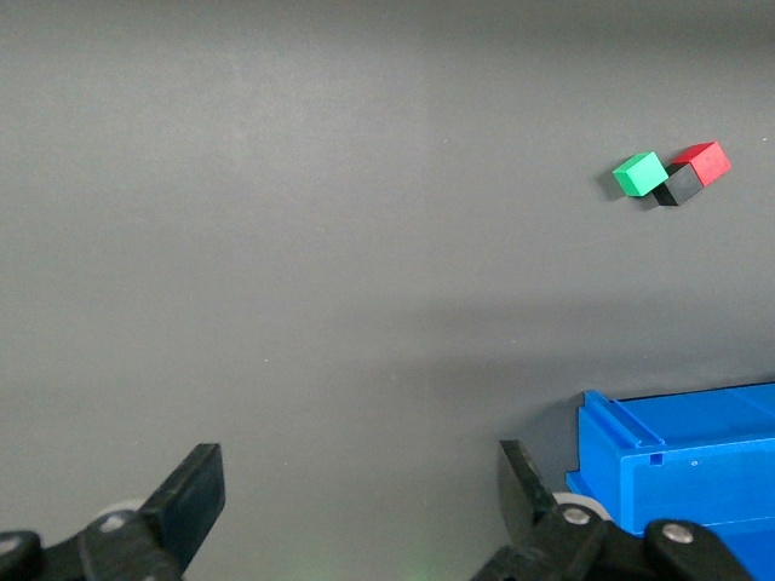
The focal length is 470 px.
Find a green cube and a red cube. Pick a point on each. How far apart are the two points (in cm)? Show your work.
Green cube: pixel (642, 172), depth ≈ 51.2 cm
Red cube: pixel (709, 160), depth ≈ 51.4 cm
Difference in the image plane ≈ 7.6 cm
Depth difference = 51.4 - 51.2 = 0.2 cm
Total distance = √(difference in the image plane² + depth difference²) = √(7.6² + 0.2²) = 7.6 cm
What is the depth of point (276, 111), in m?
0.521
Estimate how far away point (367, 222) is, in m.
0.550
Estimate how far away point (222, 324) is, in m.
0.571
